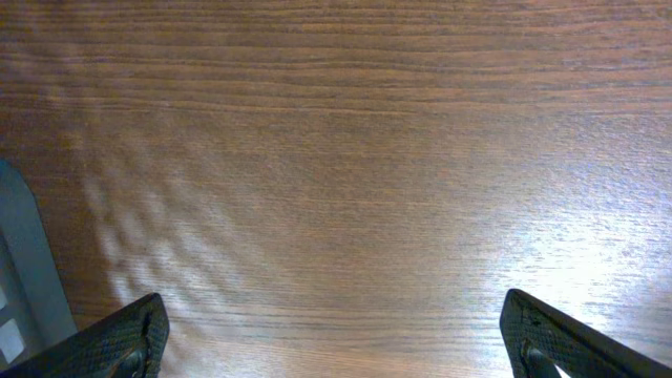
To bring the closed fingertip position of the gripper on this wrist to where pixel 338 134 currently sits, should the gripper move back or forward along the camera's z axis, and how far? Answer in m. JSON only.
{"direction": "forward", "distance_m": 0.101}

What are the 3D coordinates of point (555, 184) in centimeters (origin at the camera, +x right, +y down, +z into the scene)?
(12.3, -0.3, 19.0)

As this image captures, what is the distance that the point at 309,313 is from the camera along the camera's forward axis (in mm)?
245

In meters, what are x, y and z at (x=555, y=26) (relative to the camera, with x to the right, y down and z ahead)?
(0.106, -0.079, 0.164)

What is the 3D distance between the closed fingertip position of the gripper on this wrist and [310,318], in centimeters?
16.4

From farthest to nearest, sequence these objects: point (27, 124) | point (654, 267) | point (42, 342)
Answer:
point (42, 342) > point (27, 124) > point (654, 267)

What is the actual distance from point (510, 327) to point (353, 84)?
0.456 ft

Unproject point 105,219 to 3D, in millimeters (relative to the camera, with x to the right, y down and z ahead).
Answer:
(-164, 22, 239)

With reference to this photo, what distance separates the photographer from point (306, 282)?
23.6 cm

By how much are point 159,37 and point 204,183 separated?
88 millimetres

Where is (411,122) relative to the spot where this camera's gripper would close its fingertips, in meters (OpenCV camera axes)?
(0.042, -0.071, 0.093)

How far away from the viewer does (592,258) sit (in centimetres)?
20.2

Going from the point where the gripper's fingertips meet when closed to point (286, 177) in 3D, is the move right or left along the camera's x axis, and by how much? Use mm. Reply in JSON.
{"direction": "left", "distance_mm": 31}

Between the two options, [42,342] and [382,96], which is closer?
[382,96]

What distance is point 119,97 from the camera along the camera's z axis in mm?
206

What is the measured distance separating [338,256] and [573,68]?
16.7 cm

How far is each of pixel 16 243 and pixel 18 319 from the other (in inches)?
2.02

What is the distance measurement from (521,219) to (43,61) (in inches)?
11.88

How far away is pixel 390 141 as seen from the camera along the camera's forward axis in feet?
0.637

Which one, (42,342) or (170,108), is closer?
(170,108)

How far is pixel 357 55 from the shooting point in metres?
0.180

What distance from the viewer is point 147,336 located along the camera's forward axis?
0.085 meters

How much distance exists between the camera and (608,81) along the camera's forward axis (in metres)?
0.169

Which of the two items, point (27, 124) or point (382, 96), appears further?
point (27, 124)

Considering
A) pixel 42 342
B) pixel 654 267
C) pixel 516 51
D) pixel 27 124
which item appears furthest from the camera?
pixel 42 342

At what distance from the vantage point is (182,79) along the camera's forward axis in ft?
0.646

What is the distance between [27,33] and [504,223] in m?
0.304
